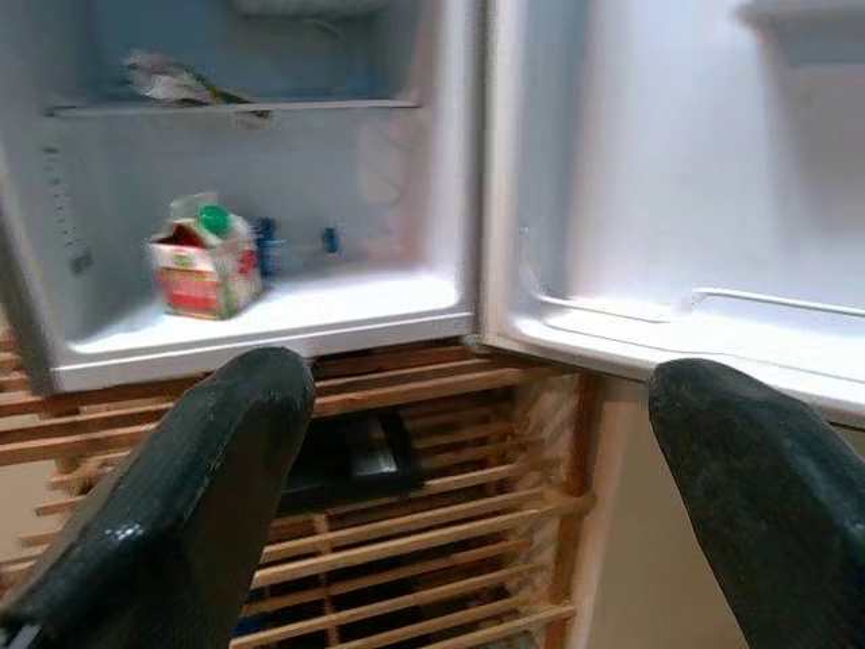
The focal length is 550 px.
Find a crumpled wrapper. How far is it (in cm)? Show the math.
Position in the image: (169, 83)
Endpoints: (177, 104), (193, 69)
Size in pixels = sqrt((193 - 177)^2 + (104 - 69)^2) = 38 px
Actual size: about 3.3 cm
Depth = focal length * actual size / size in pixels = 550 * 3.3 / 38 = 47.8 cm
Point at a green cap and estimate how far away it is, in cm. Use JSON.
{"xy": [214, 219], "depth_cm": 50.7}
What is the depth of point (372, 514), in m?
0.661
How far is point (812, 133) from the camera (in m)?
0.344
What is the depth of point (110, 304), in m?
0.531
